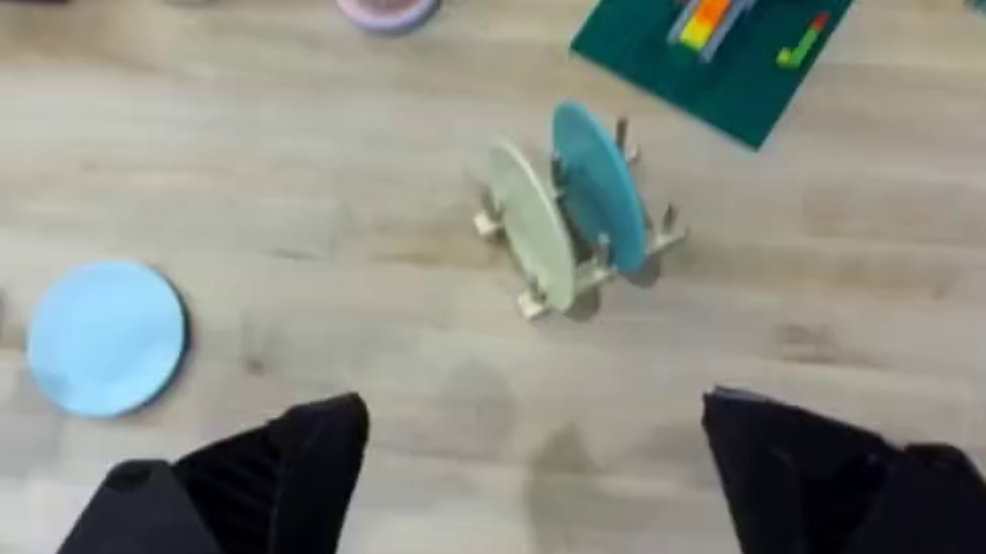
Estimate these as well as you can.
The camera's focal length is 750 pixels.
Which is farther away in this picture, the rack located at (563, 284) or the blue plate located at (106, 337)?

The blue plate, it's more distant.

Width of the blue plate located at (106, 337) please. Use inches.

It's about 4.9 in across.

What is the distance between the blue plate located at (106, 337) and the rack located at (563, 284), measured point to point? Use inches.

They're about 13.3 in apart.

